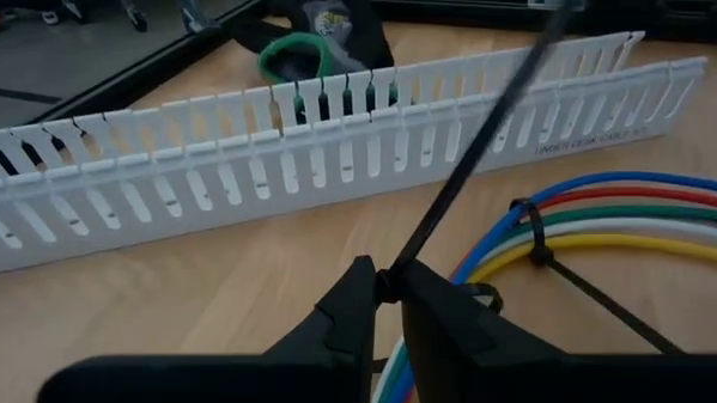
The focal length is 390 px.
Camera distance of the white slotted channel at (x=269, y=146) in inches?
6.8 in.
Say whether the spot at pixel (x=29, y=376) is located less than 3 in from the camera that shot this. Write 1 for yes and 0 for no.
0
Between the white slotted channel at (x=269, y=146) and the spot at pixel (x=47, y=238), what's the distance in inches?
4.4 in.
